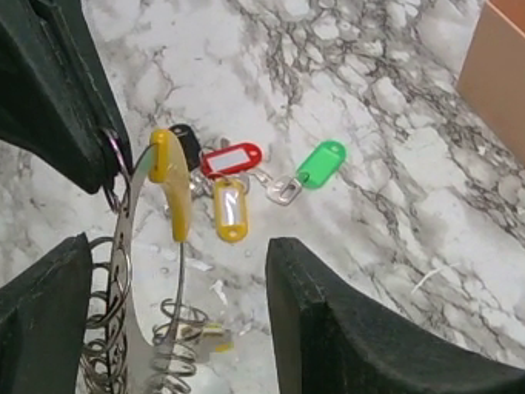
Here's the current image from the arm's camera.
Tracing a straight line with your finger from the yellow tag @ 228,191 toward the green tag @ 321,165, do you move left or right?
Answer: Right.
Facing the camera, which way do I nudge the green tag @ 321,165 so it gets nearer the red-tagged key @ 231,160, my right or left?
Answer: Right.
